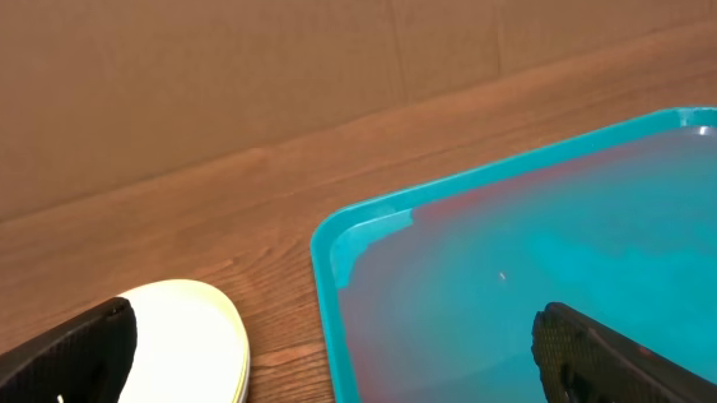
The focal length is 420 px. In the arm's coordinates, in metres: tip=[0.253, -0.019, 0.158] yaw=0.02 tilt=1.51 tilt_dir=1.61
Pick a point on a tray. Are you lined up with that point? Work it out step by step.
Tray: at (591, 225)
Where the gripper would land if it went straight down: below the picture
Error right in the picture ≈ 0.167 m
Error up in the picture ≈ 0.193 m
Picture right, in the arm's axes = (cos(yaw), sin(yaw)) = (cos(0.02), sin(0.02)) = (1.000, 0.020)
Picture up, in the arm's axes = (-sin(yaw), cos(yaw)) = (-0.020, 1.000)
Move = error right × picture right + error up × picture up = 0.167 × (1.000, 0.020) + 0.193 × (-0.020, 1.000) = (0.163, 0.196) m
Target = tip + move = (0.253, -0.019) + (0.163, 0.196) = (0.416, 0.177) m
Length of the move = √(0.163² + 0.196²) = 0.255 m
Lined up (within 0.02 m)? 0.255 ≥ 0.02, so no
